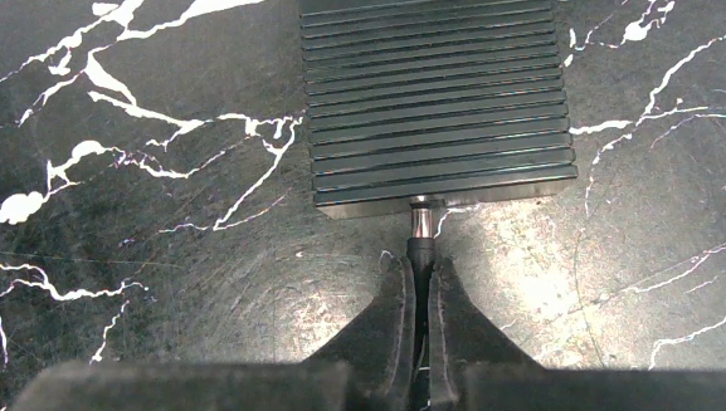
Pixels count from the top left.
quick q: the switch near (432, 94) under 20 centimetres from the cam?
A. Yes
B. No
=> A
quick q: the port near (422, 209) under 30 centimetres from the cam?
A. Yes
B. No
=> A
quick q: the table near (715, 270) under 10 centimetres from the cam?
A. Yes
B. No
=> B
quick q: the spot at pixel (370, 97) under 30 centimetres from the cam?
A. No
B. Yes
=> B
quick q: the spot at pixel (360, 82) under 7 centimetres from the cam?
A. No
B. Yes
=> A
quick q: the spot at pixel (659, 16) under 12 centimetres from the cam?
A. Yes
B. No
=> B
